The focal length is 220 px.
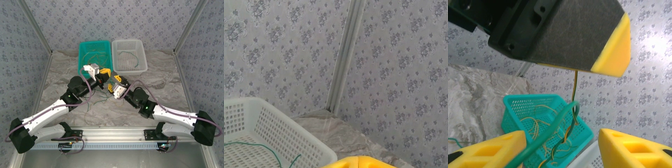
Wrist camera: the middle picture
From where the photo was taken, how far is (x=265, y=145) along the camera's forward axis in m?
0.619

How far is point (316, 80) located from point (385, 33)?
1.022 feet

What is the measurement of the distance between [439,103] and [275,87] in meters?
0.530

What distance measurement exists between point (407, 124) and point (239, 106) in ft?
1.779

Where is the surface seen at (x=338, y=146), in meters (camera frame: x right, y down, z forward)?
(0.007, 0.200, 0.699)

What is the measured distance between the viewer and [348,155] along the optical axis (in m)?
0.667

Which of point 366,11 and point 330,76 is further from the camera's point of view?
point 330,76

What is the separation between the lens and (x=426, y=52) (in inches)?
26.80

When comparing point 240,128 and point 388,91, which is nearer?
point 240,128

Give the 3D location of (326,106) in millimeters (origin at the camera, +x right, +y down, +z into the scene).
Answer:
(-38, 100, 961)

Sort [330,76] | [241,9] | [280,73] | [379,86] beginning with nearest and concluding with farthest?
1. [241,9]
2. [280,73]
3. [379,86]
4. [330,76]

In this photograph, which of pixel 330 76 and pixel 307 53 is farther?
pixel 330 76

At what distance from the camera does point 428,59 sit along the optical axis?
26.68 inches

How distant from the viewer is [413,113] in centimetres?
73.2

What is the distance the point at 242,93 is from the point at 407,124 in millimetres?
546

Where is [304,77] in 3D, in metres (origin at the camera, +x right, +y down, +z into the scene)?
(-0.113, -0.022, 0.798)

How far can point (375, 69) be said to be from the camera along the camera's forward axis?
816 millimetres

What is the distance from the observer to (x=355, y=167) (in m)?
0.078

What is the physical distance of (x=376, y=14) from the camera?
78.8 cm

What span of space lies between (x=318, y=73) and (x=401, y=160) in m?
0.431

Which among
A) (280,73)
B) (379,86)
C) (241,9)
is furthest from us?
(379,86)

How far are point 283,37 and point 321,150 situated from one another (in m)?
0.355

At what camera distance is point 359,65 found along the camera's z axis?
86.2 cm
